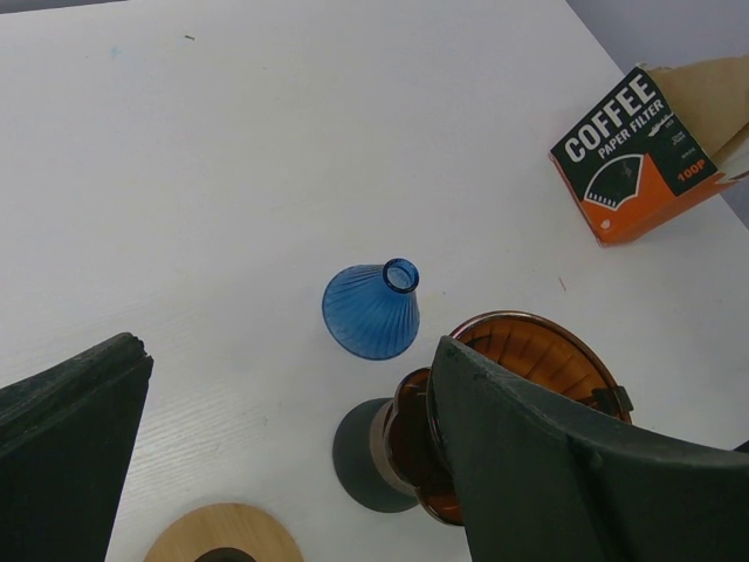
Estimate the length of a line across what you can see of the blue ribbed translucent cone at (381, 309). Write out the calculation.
Physical size ≈ 8.5 cm
Edge pixels: (322, 311), (418, 308)
Apparent size = √((418 − 322)² + (311 − 308)²) = 96 px
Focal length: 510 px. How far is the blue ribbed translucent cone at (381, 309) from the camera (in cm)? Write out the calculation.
Depth = focal length × physical size / apparent size = 510 × 8.5 / 96 = 45.2 cm
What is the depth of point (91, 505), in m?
0.112
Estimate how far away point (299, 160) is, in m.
0.535
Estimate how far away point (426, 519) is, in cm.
41.2
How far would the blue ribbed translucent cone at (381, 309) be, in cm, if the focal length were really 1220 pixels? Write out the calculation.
Depth = focal length × physical size / apparent size = 1220 × 8.5 / 96 = 108.0 cm
